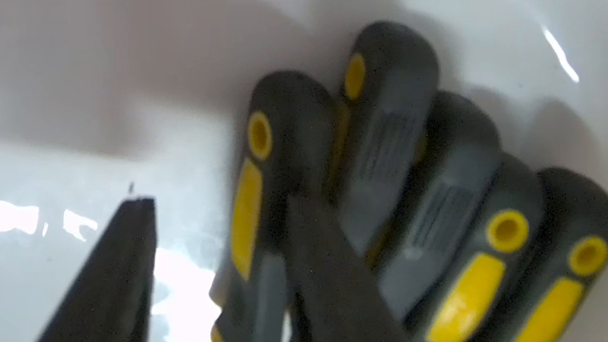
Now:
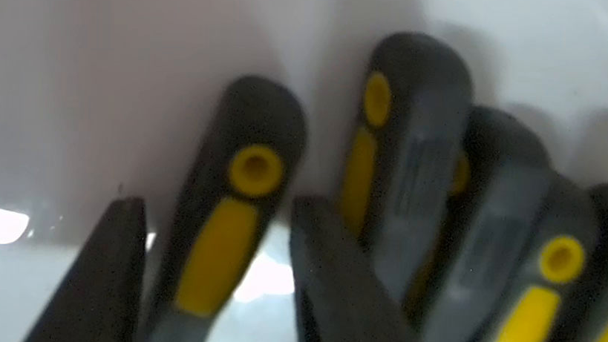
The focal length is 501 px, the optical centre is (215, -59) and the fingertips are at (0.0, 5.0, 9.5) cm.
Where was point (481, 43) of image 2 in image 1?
[446, 32]
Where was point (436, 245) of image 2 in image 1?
[395, 208]
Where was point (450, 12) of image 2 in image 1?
[420, 5]
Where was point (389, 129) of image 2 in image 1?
[361, 103]
